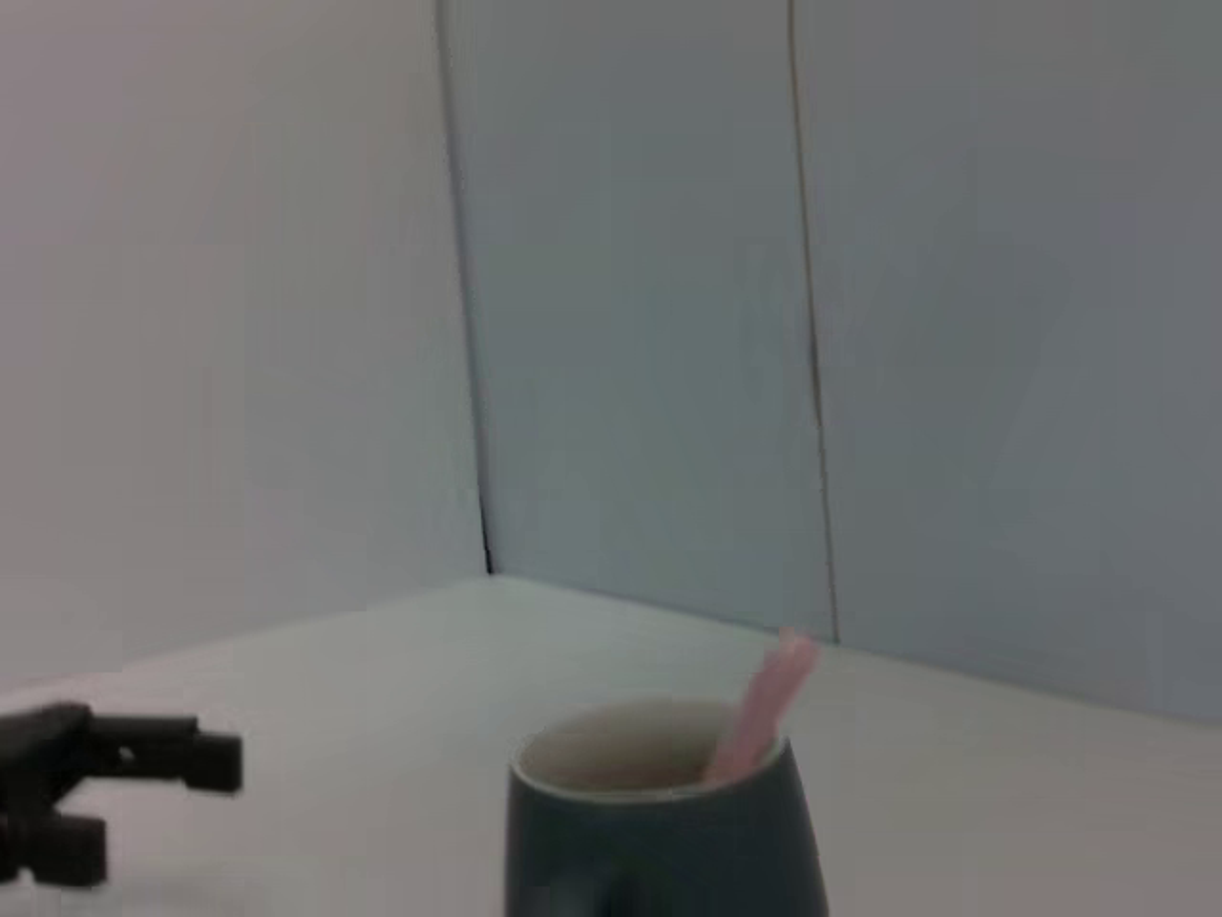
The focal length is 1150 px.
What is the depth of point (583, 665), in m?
0.723
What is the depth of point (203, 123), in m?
0.835
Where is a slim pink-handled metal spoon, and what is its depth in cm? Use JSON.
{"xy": [749, 734], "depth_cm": 33.1}
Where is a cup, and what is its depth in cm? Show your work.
Position in the image: (617, 830)
Endpoints: (508, 809), (806, 809)
Size in the image = 806 − 508 = 298 px
Physical size ≈ 8.2 cm
Distance = focal length × physical size ÷ size in the image = 1150 × 8.2 ÷ 298 = 31.6 cm
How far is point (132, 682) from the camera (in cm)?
78.0
